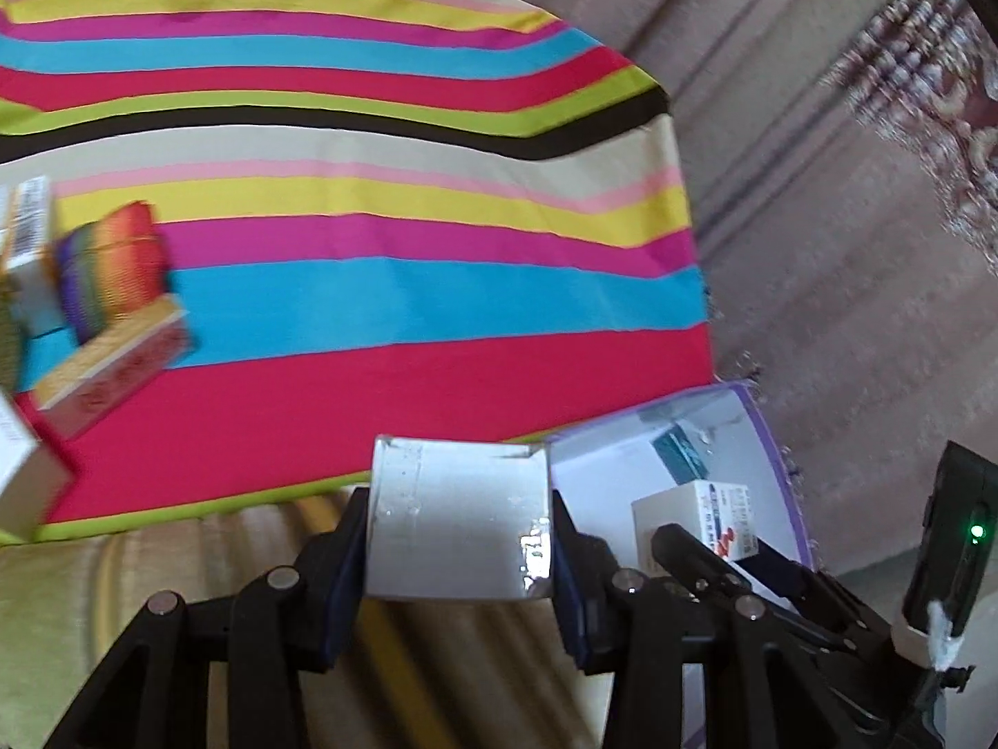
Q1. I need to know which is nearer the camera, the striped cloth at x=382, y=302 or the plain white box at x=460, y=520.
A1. Pretty sure it's the plain white box.

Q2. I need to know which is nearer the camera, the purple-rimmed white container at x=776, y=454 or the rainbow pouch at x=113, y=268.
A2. Pretty sure it's the rainbow pouch.

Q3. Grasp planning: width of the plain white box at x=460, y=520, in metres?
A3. roughly 0.041 metres

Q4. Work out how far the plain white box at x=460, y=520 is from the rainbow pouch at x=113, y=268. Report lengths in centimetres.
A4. I'd say 18.5 centimetres.

